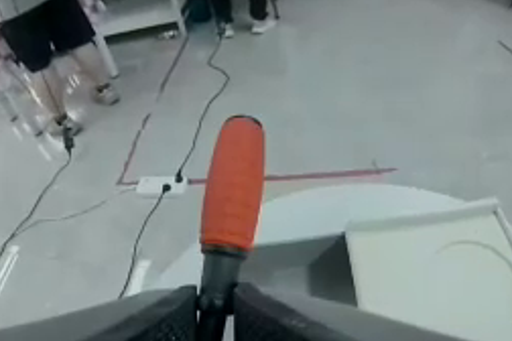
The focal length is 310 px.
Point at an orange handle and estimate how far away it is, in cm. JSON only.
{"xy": [230, 189], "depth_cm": 11.7}
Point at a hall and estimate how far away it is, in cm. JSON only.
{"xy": [334, 88], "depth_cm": 155.1}
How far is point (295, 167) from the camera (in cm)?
121.6
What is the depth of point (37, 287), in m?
1.006
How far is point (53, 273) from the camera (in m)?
1.044
